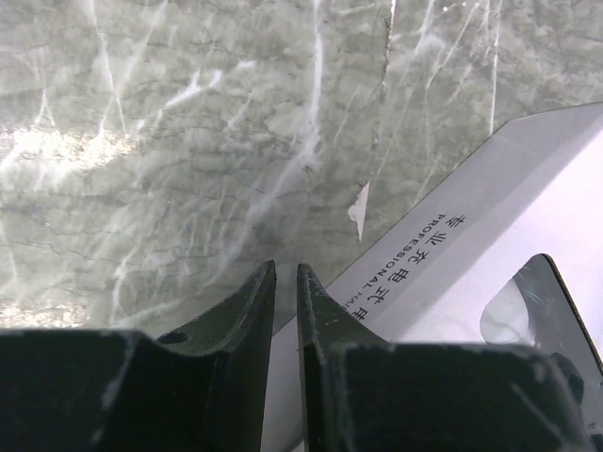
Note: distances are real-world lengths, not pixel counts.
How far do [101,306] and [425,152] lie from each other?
170mm

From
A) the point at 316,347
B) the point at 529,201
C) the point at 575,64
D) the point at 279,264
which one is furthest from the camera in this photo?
the point at 575,64

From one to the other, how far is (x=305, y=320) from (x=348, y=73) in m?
0.13

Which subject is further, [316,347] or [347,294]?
[347,294]

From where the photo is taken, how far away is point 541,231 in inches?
5.68

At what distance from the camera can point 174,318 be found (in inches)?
6.30

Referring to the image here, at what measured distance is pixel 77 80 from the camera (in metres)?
0.14

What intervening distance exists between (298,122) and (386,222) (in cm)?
6.9

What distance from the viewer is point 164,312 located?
158mm

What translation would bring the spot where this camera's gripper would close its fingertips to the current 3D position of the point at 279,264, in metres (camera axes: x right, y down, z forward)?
(-0.004, -0.001, 0.025)

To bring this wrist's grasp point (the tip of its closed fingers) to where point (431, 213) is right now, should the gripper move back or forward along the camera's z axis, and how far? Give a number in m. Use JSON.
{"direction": "forward", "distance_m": 0.026}

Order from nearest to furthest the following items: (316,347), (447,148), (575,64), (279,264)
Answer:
(316,347) < (279,264) < (447,148) < (575,64)

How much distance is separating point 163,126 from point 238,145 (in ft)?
0.10

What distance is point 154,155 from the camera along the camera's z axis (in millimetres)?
148

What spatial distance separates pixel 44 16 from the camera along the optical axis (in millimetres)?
129

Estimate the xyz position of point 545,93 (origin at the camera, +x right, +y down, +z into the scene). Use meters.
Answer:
(0.148, -0.081, 0.220)

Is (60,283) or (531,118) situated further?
(531,118)

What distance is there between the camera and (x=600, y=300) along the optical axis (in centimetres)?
16.3

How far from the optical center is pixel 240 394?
7.2cm

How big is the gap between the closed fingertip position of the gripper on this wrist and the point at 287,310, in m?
0.04

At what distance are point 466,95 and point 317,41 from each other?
0.09 m

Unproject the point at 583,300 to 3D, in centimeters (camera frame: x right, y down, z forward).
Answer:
(12.4, 3.2, 15.9)

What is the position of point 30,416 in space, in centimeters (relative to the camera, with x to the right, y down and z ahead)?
(-2.2, 1.5, 3.0)

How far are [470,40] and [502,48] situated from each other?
0.02 m

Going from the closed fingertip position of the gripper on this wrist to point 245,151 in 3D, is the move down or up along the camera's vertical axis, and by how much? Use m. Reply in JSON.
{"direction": "up", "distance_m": 0.051}

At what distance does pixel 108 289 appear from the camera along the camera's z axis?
0.489 feet

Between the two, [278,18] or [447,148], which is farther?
[447,148]
